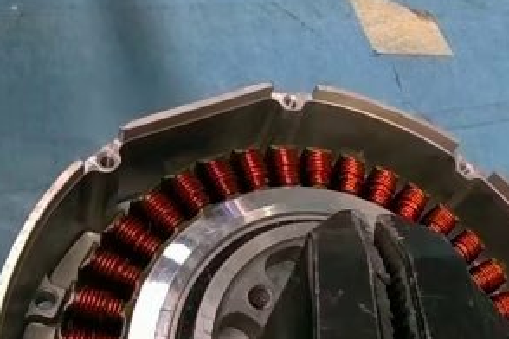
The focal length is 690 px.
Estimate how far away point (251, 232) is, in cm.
10.8
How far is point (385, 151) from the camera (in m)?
0.126
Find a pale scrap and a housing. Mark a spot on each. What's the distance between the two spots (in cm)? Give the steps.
Pale scrap: pixel (395, 19), depth ~ 18.1 cm
Housing: pixel (246, 113), depth ~ 11.9 cm
Difference across the image ~ 4.6 cm
Depth difference = 18.1 - 11.9 = 6.2 cm
Distance = sqrt(difference across the image**2 + depth difference**2) = sqrt(4.6**2 + 6.2**2) = 7.7 cm
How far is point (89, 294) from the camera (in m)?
0.102
